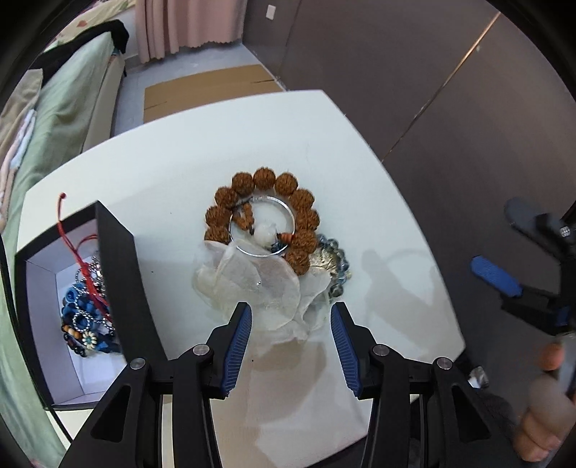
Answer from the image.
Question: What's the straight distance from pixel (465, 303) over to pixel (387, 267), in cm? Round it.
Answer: 51 centimeters.

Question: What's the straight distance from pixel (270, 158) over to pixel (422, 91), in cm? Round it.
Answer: 49 centimeters.

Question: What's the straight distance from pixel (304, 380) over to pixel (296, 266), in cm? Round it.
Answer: 8 centimeters.

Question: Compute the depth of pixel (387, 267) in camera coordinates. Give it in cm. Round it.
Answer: 18 centimeters.

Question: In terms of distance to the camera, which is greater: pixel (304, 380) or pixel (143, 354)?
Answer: Pixel (304, 380).

